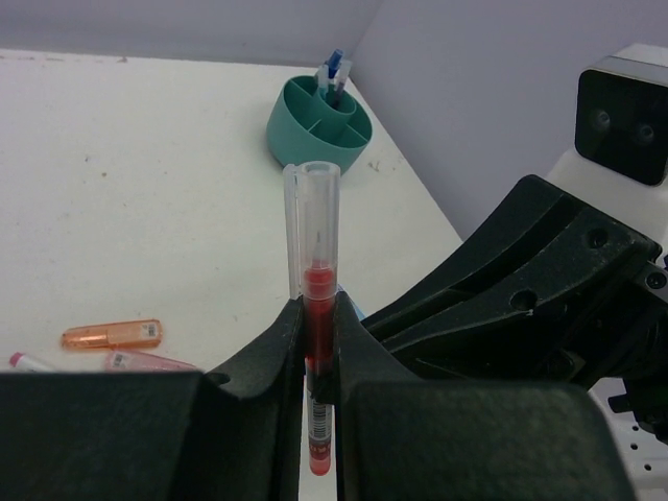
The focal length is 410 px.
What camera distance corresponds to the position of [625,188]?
0.527 ft

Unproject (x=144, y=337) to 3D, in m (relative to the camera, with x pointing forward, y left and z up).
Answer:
(0.396, 0.192, -0.082)

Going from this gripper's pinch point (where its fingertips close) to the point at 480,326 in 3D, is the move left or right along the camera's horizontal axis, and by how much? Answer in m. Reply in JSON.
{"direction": "right", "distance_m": 0.057}

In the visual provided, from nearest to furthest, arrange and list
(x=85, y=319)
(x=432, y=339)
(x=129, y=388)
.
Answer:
(x=129, y=388), (x=432, y=339), (x=85, y=319)

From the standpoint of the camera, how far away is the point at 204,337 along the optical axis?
43.8 cm

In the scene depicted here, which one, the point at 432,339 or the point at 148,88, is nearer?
the point at 432,339

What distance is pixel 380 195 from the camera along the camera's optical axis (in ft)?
2.328

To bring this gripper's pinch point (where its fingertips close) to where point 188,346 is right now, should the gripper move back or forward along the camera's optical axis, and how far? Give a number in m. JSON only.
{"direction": "forward", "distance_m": 0.277}

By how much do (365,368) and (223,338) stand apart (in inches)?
15.58

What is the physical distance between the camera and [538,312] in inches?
5.61

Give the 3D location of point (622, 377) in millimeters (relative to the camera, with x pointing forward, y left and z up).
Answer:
(206, -144, -63)

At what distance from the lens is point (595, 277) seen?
5.41 inches

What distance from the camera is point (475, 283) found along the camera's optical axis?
16.2 centimetres

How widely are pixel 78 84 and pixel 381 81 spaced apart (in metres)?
0.573

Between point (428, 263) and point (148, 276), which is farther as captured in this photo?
point (428, 263)

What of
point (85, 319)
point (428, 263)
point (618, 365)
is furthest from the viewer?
point (428, 263)

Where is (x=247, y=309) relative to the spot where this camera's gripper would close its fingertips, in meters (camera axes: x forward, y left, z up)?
(0.331, 0.101, -0.041)

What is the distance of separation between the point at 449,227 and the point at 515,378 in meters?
0.621

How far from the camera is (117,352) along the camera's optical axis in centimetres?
38.0

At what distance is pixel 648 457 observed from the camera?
0.367m

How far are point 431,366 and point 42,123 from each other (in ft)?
1.774

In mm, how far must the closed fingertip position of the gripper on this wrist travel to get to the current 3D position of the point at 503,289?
69

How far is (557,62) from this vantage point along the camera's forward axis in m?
0.624

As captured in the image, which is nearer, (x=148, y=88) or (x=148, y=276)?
(x=148, y=276)

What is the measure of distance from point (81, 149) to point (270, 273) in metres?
0.270

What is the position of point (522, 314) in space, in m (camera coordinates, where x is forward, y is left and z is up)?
(0.142, -0.064, -0.021)
